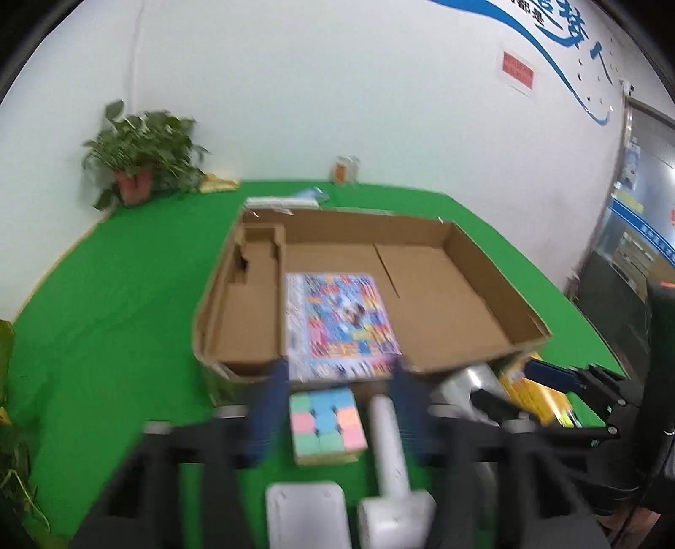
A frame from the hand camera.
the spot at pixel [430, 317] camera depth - 38.7 cm.
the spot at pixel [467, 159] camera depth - 101.6 cm.
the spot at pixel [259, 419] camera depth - 8.1 cm.
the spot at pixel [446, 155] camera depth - 98.8 cm.
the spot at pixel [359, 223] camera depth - 50.1 cm.
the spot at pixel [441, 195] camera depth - 105.0 cm.
